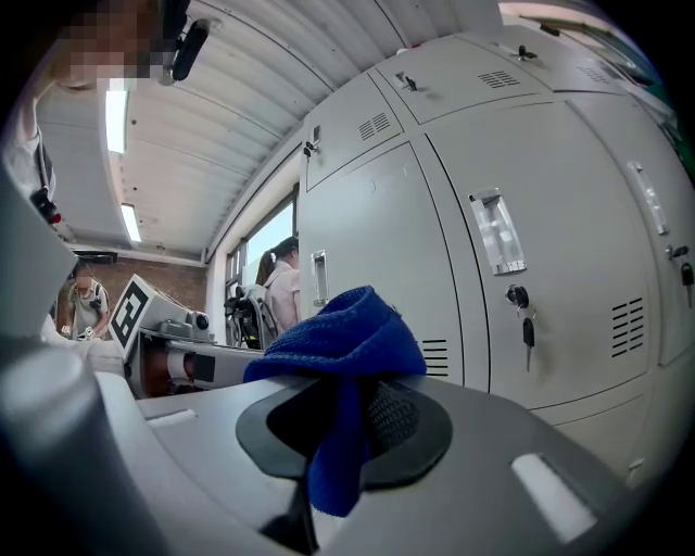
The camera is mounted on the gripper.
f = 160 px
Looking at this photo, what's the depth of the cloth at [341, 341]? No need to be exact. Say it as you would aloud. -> Eight centimetres.
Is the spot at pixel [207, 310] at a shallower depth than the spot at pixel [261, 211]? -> No.
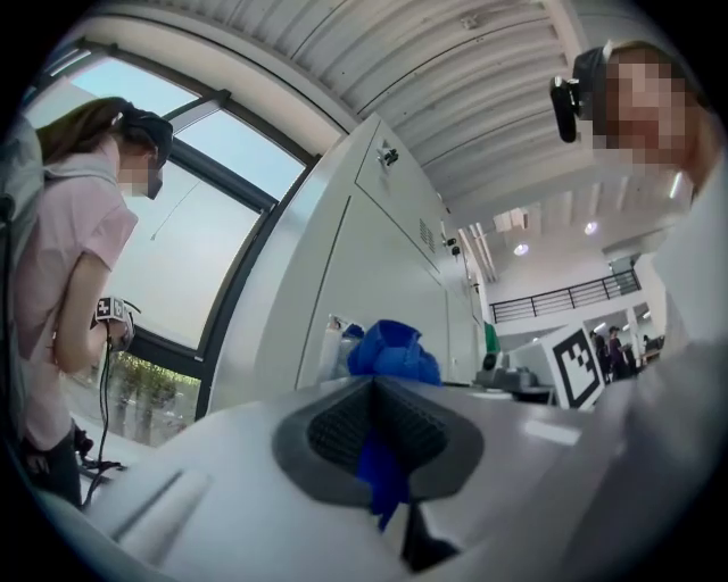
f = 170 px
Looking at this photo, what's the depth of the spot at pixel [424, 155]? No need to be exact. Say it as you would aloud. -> One hundred twenty-seven centimetres.
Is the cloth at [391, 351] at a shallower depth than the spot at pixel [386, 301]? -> Yes.
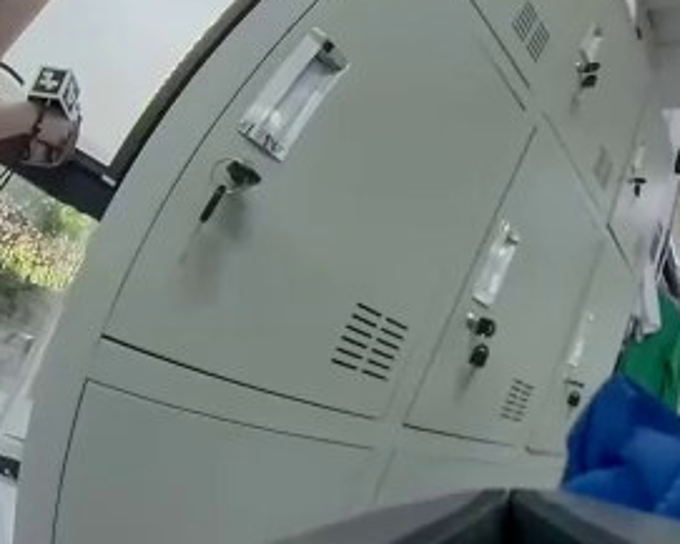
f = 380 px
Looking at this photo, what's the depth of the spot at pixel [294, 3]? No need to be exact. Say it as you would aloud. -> Twenty-nine centimetres.
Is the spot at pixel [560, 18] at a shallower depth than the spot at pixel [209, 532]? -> No.
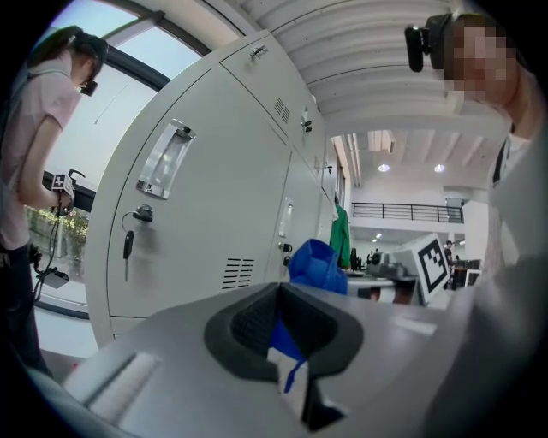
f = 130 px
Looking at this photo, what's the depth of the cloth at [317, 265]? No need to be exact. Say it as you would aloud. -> Thirteen centimetres.
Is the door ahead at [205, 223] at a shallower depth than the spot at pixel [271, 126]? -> Yes.
